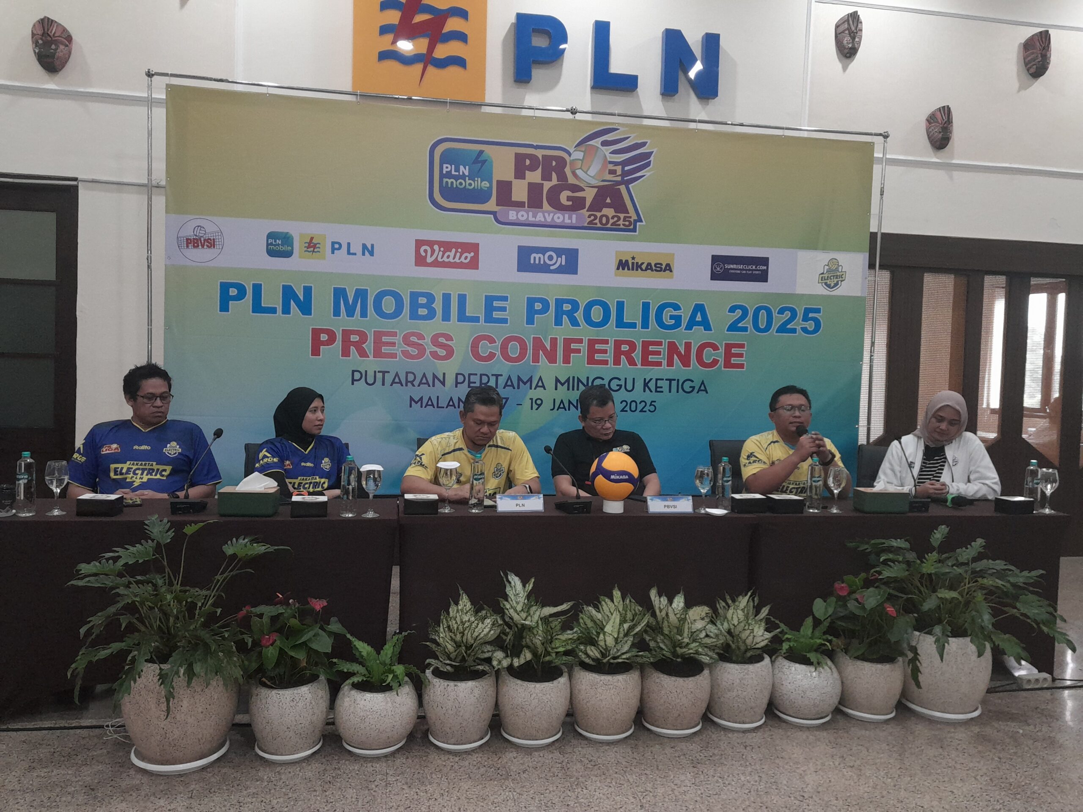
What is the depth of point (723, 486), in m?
3.68
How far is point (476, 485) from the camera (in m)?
3.45
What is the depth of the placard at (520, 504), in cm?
352.8
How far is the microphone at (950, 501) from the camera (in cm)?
409.2
